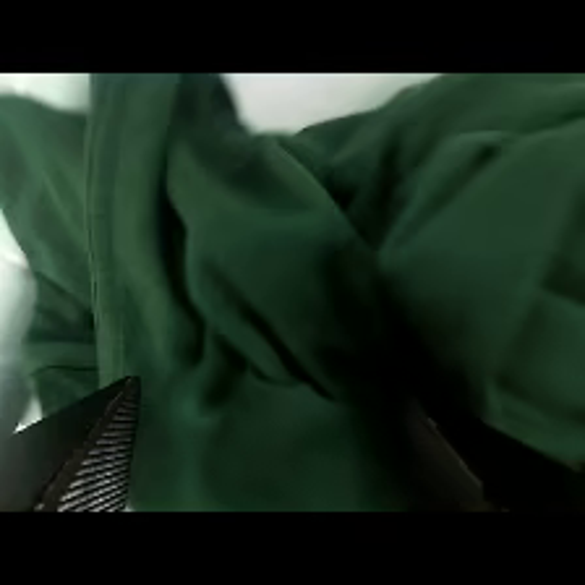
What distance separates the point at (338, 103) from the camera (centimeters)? Approx. 21 cm
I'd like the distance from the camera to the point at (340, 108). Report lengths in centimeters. Approx. 21 cm
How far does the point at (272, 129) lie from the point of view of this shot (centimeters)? Approx. 21 cm
